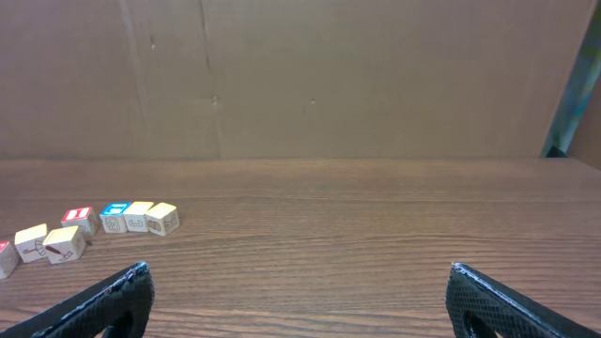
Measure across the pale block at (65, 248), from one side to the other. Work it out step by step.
True span: about 4.0 cm
Edge pixels: (61, 228), (68, 260)
Span in pixels = sqrt((68 - 61)^2 + (260 - 228)^2) = 33 px
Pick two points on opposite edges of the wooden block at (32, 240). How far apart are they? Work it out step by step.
True span: about 3.9 cm
Edge pixels: (28, 228), (38, 258)
Span in pixels = sqrt((38 - 28)^2 + (258 - 228)^2) = 32 px
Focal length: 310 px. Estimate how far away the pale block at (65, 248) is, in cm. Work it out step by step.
Distance from the camera = focal length * true span / span in pixels = 310 * 4.0 / 33 = 37.6 cm
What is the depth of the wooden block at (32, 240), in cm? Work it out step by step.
Distance from the camera = focal length * true span / span in pixels = 310 * 3.9 / 32 = 37.8 cm
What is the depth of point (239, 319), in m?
0.292
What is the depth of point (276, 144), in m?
0.622
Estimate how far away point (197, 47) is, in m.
0.542
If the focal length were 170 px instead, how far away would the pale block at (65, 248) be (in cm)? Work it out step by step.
Distance from the camera = focal length * true span / span in pixels = 170 * 4.0 / 33 = 20.6 cm
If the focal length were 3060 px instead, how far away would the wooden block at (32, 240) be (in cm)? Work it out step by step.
Distance from the camera = focal length * true span / span in pixels = 3060 * 3.9 / 32 = 372.9 cm
